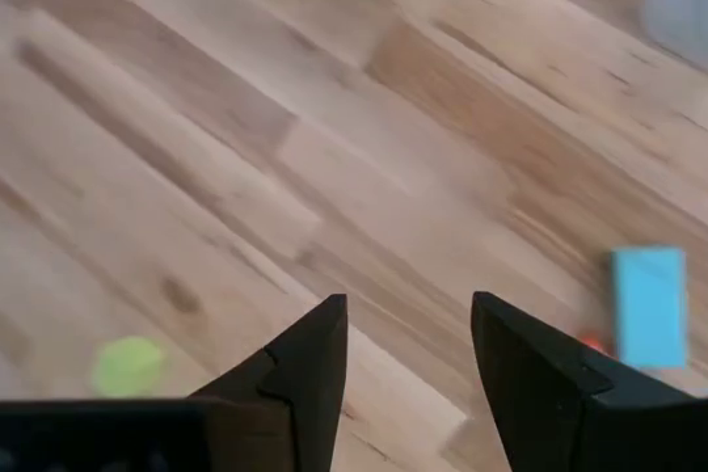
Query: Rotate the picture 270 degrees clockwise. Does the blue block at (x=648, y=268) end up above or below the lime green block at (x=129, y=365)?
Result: Above.
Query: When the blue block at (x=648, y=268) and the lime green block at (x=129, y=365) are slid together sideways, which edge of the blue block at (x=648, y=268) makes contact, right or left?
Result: Left.
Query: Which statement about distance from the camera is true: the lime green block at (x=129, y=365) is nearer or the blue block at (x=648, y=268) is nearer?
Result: The blue block is nearer.
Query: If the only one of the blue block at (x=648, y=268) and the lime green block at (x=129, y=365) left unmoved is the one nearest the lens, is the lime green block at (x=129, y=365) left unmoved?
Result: No.
